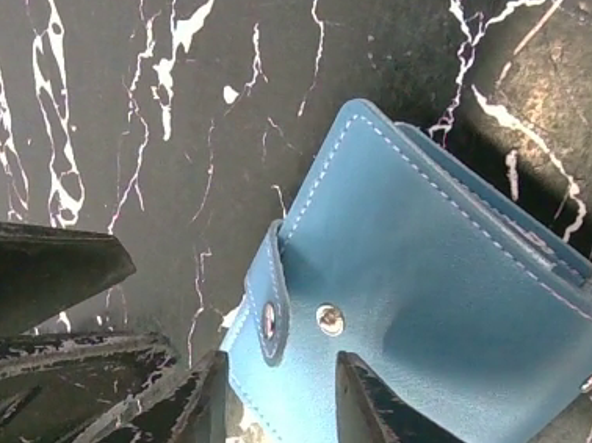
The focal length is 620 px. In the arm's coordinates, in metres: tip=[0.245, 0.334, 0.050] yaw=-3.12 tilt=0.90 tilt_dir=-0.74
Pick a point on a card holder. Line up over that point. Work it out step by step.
Card holder: at (401, 263)
Spot straight below the gripper: (284, 369)
Offset right in the image: about 0.023 m
Offset up in the image: about 0.027 m
Image right, in the arm's axes = (cos(yaw), sin(yaw)) = (cos(-3.12), sin(-3.12)) = (-1.000, -0.022)
Image up, in the arm's axes = (-sin(yaw), cos(yaw)) = (0.022, -1.000)
Move = offset right * image right + offset up * image up = 0.023 * (-1.000, -0.022) + 0.027 * (0.022, -1.000) = (-0.022, -0.028) m
Target = tip + move = (0.245, 0.334) + (-0.022, -0.028) = (0.223, 0.306) m
Length of the move = sqrt((-0.022)^2 + (-0.028)^2) = 0.036 m
Lined up to begin with (within 0.02 m)? 0.036 >= 0.02, so no
